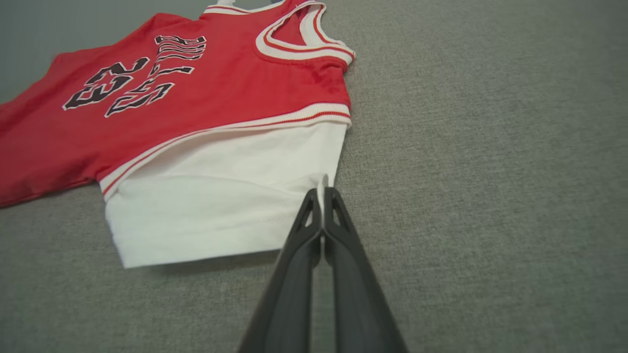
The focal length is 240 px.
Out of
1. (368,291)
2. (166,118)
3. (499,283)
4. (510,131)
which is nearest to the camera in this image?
(368,291)

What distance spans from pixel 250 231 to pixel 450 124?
0.130 meters

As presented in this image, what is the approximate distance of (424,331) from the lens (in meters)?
0.097

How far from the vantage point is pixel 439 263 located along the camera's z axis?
0.351ft

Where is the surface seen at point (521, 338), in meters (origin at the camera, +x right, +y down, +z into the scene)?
(0.082, 0.065, 0.090)

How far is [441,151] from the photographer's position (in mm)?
134

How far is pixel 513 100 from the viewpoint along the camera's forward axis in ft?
0.483

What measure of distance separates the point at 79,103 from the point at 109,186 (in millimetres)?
140

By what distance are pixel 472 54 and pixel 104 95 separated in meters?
0.319

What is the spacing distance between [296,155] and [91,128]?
0.593ft

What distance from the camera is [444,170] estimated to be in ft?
0.420

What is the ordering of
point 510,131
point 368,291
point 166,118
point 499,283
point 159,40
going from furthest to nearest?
point 159,40 > point 166,118 > point 510,131 > point 499,283 > point 368,291

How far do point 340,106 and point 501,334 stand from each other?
13.6cm

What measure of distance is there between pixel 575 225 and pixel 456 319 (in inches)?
2.84

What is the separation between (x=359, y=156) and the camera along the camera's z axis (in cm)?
14.0

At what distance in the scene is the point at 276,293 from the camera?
60 millimetres

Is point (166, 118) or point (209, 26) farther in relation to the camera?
point (209, 26)

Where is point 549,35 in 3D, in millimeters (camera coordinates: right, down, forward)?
(191, -113, 185)

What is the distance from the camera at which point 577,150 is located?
12.4cm

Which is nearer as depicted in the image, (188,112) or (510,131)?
(510,131)

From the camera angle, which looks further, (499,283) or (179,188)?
(179,188)

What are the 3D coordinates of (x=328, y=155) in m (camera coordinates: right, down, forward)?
(0.009, -0.011, 0.140)

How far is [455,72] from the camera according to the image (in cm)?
16.9
